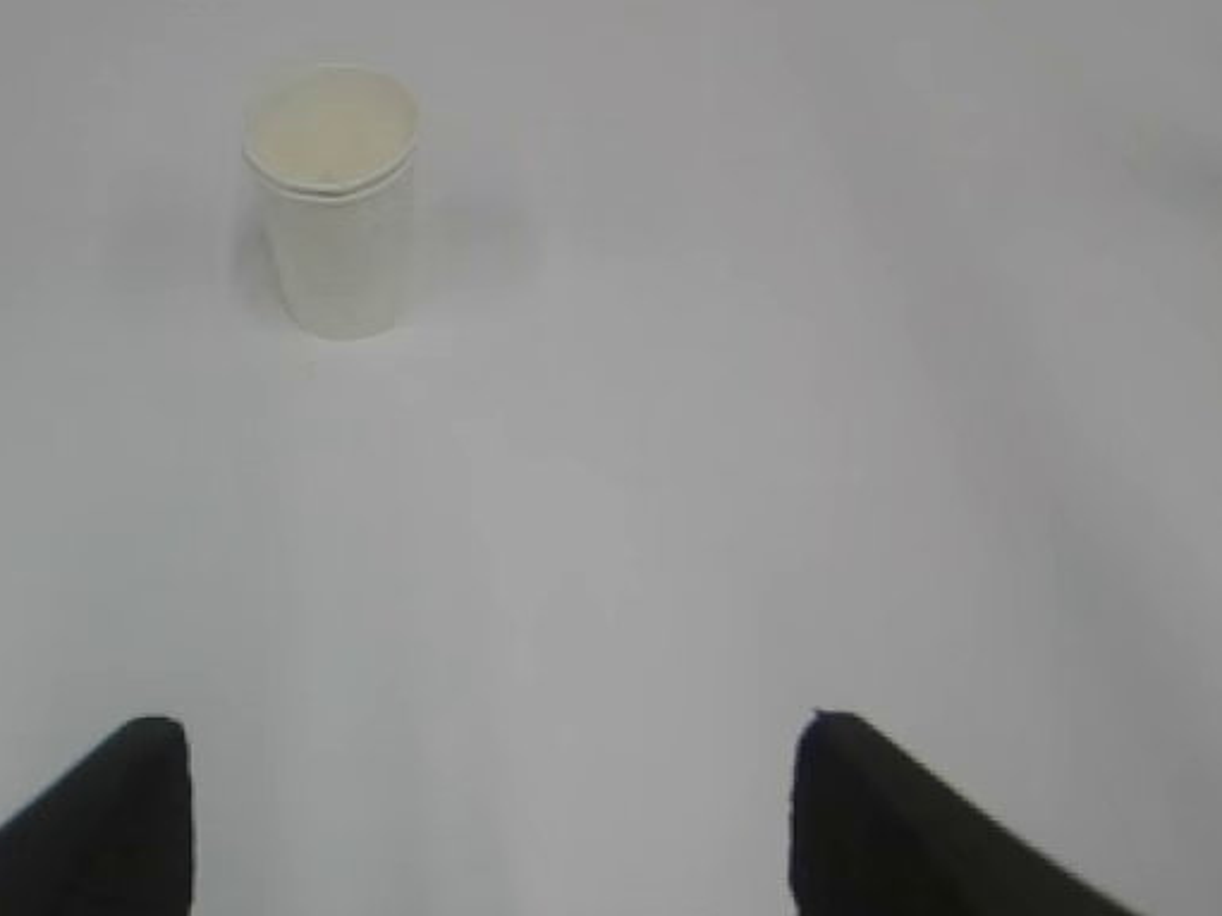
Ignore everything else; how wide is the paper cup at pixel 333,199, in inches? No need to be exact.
~2 inches
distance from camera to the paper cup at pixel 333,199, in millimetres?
~423 millimetres
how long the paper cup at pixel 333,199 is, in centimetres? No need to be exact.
~11 centimetres
